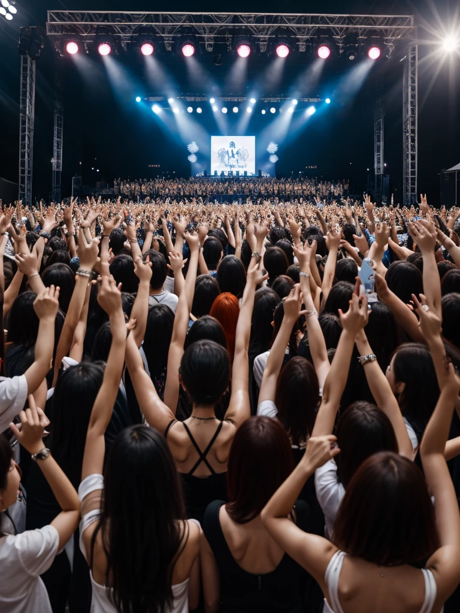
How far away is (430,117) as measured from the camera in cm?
1405

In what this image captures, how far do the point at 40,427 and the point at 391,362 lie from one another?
123cm

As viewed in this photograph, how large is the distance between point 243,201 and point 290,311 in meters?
16.4

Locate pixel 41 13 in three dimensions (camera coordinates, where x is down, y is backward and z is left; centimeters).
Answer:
(-693, -1284, 447)

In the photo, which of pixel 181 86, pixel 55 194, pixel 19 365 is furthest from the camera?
pixel 181 86

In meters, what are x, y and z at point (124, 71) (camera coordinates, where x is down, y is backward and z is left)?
(-7.02, -16.22, 3.14)

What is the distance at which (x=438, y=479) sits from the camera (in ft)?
4.66

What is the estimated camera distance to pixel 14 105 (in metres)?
13.4

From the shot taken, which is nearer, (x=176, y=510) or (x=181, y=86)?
(x=176, y=510)

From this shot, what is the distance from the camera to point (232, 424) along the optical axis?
1.78 metres

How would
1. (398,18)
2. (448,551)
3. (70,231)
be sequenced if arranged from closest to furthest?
(448,551), (70,231), (398,18)

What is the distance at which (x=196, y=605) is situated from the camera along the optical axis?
157 cm

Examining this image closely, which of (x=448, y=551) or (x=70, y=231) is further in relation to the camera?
(x=70, y=231)

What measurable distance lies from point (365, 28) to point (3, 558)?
507 inches

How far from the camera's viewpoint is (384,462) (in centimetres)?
118

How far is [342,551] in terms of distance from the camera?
4.01 feet

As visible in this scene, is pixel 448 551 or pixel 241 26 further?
pixel 241 26

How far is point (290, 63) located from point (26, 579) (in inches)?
615

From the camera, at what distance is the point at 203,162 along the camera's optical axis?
20.7m

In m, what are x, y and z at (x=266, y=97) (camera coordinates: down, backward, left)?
(-7.13, -18.55, -1.26)

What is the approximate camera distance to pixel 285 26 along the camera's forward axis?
12031mm

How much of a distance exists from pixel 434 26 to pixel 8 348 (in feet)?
44.9

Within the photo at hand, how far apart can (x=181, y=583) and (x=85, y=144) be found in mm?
18407
